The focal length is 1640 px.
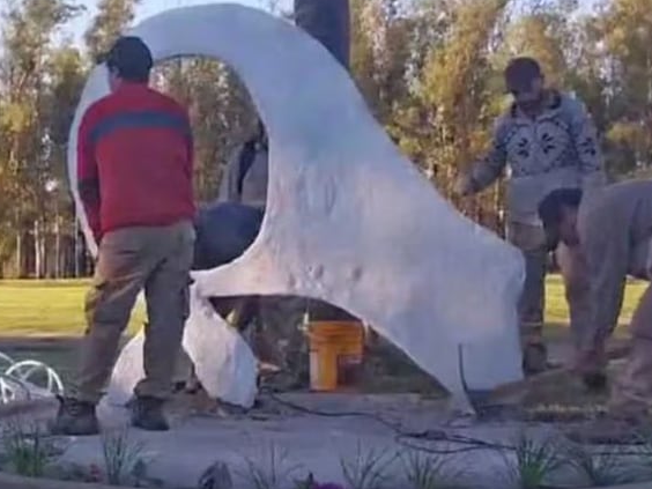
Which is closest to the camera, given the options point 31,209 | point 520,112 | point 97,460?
point 97,460

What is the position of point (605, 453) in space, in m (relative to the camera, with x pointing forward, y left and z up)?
(5.72, -0.97, -0.73)

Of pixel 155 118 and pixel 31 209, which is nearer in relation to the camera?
pixel 155 118

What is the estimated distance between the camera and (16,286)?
42.8 feet

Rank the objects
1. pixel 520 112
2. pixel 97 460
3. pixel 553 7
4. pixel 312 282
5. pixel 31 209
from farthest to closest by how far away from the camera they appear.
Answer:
pixel 553 7 → pixel 31 209 → pixel 520 112 → pixel 312 282 → pixel 97 460

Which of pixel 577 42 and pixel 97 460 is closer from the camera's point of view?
pixel 97 460

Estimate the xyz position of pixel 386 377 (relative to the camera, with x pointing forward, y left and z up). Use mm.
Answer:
(8872, -328, -718)

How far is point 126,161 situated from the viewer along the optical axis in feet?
20.9

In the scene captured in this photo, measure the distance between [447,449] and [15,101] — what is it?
22.7ft

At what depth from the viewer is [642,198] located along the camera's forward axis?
248 inches

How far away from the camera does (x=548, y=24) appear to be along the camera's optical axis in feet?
44.4

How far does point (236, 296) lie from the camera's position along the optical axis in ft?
24.3

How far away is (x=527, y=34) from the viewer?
13039 millimetres

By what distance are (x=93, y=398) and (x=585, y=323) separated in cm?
215

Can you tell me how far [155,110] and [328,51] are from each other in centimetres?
182

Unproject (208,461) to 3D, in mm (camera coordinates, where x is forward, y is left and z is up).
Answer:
(5849, 417, -773)

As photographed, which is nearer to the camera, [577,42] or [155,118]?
[155,118]

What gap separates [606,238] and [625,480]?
1.14 meters

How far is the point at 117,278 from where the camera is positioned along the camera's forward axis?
6.38m

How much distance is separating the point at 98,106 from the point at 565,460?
2.32 metres

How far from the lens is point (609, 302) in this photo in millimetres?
6275

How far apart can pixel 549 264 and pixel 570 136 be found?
65 cm

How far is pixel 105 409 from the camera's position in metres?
7.27
